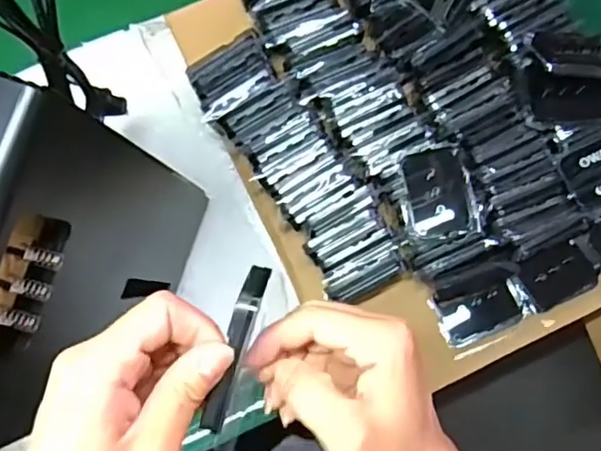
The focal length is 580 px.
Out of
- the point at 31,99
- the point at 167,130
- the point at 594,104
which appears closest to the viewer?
the point at 31,99

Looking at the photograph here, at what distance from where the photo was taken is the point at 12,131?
303mm

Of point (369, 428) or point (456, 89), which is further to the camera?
point (456, 89)

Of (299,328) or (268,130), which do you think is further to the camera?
(268,130)

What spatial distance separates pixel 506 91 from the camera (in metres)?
0.56

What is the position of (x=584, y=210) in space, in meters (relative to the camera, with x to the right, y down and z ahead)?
(0.280, -0.015, 0.535)

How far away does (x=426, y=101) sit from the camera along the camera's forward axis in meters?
0.58

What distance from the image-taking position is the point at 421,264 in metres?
0.56

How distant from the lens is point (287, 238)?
625 millimetres

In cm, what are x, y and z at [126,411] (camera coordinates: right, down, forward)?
(-7.5, 8.3, 27.2)

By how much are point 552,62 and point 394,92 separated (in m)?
0.15

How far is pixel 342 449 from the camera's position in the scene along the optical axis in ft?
0.91

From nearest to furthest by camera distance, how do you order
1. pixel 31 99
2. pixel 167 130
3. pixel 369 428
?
1. pixel 369 428
2. pixel 31 99
3. pixel 167 130

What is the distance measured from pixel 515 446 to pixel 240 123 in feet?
4.42

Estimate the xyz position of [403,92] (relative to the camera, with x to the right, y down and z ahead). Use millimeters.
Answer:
(106, -135, 579)

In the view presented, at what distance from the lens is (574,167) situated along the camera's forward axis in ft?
1.76

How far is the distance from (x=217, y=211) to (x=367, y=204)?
0.17 m

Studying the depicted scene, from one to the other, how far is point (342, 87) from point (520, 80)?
0.18m

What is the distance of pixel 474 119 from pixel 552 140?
0.269 ft

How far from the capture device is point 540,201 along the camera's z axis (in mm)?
550

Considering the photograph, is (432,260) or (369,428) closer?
(369,428)

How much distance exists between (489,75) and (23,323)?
18.11 inches

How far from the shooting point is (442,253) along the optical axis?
1.810 ft
